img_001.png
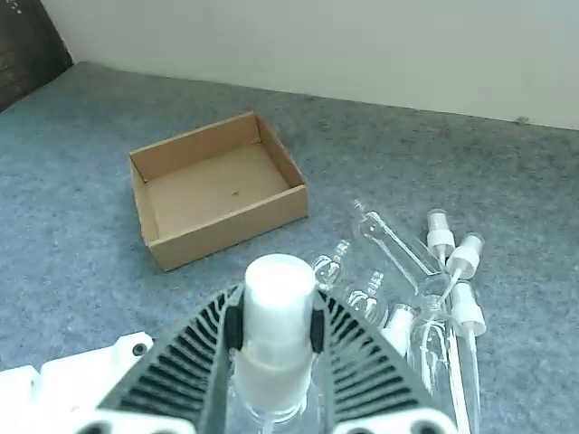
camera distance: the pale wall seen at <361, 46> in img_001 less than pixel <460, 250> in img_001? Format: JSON {"value": false}
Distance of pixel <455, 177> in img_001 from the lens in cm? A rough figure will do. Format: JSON {"value_cm": 41}
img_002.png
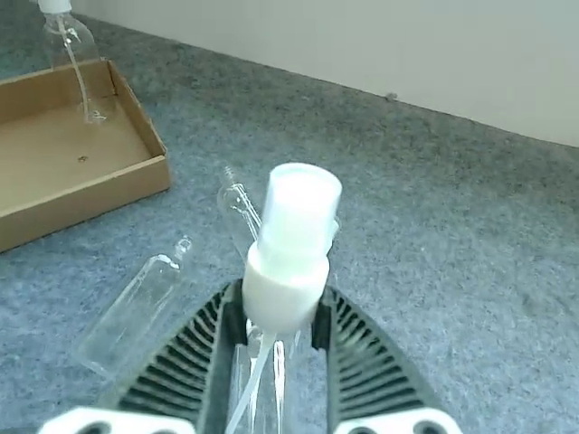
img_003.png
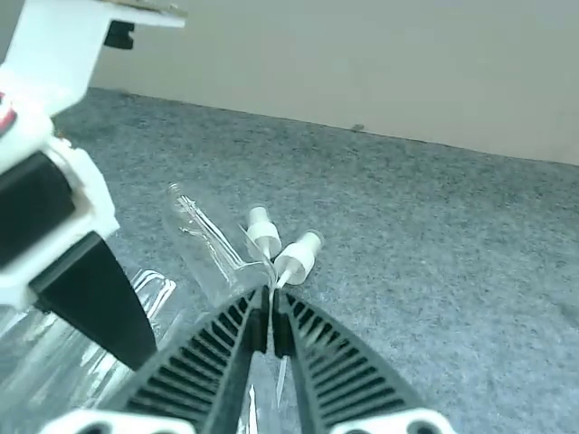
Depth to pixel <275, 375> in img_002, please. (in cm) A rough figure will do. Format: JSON {"value_cm": 29}
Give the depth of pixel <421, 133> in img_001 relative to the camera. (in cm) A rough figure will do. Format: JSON {"value_cm": 46}
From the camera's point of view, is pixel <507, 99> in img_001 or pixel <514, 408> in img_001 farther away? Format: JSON {"value": "pixel <507, 99> in img_001"}
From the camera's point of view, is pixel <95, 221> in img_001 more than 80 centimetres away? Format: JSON {"value": false}
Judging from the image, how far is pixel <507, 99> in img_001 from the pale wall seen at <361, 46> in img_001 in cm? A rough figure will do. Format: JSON {"value_cm": 17}
